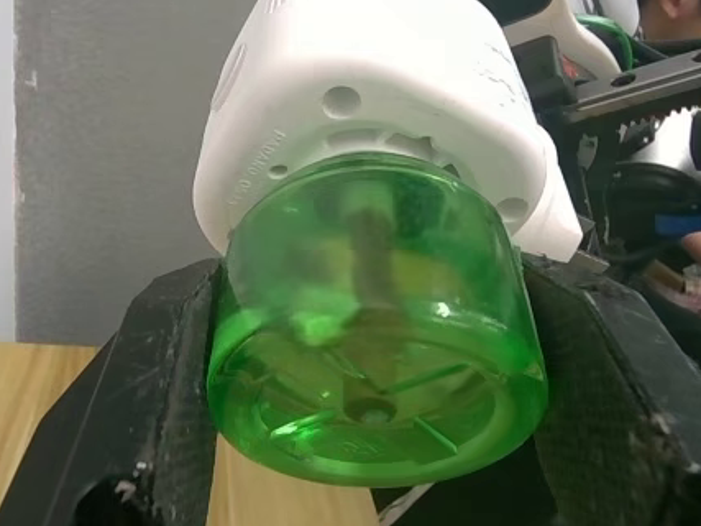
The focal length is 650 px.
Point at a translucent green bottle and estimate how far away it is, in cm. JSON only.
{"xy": [376, 362], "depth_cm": 7.8}
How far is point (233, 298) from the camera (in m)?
0.081
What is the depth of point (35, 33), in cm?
64.6
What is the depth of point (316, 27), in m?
0.095
